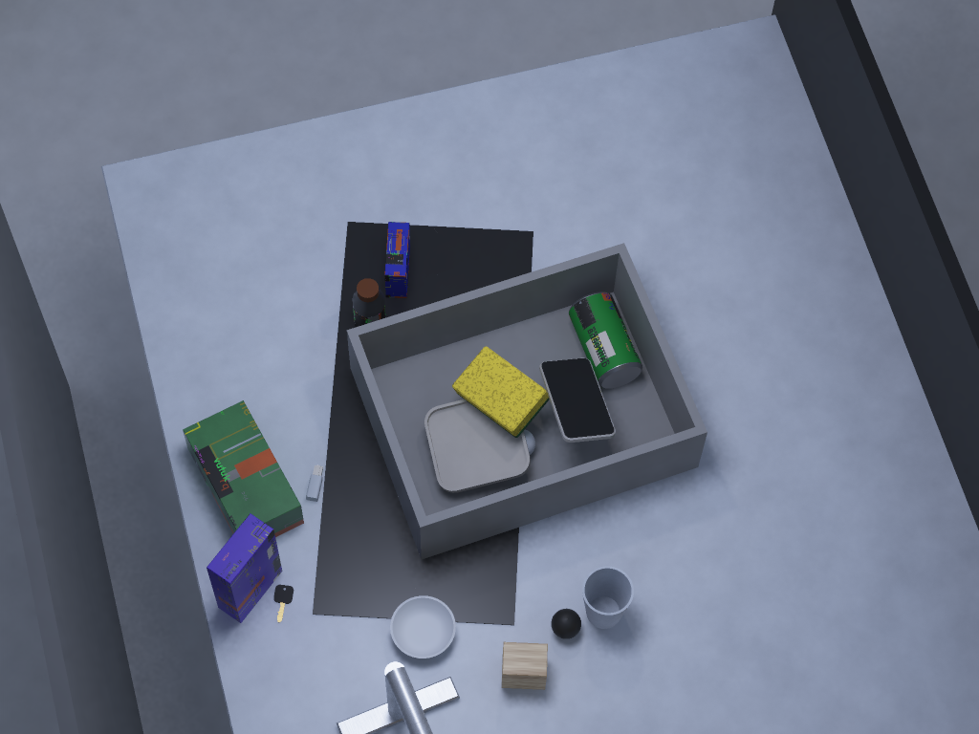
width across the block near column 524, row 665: 0.06 meters
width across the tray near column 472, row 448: 0.11 meters
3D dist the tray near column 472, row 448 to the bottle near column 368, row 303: 0.24 meters
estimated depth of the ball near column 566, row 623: 2.85 meters
